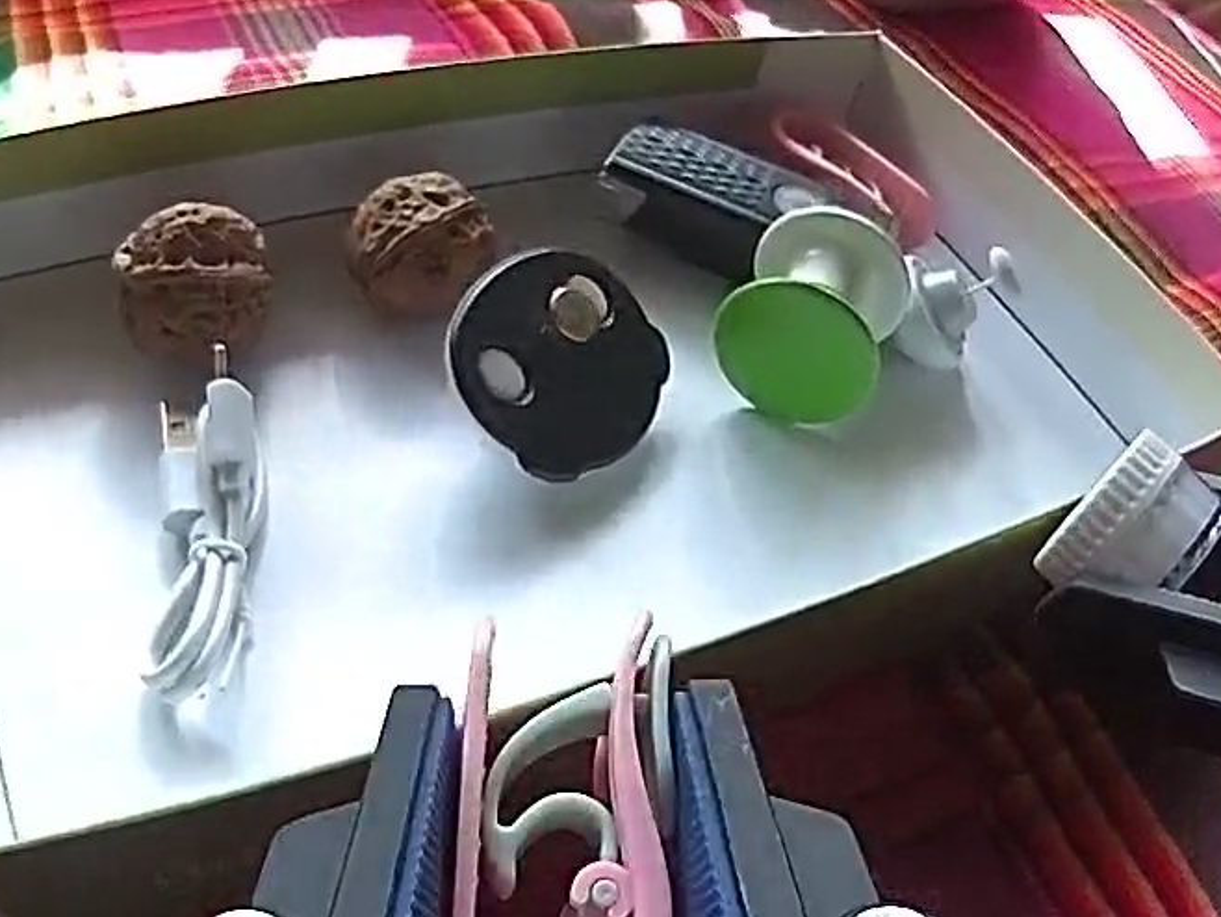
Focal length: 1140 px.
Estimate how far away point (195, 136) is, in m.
0.223
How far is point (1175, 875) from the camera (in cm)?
16.9
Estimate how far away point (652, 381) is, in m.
0.214
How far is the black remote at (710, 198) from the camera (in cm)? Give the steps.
Real span ≈ 2.8 cm
Edges: (682, 259), (735, 147)
Apparent span = √((735 - 682)² + (259 - 147)²) = 124 px
Depth = focal length · real span / apparent span = 1140 · 2.8 / 124 = 25.7 cm
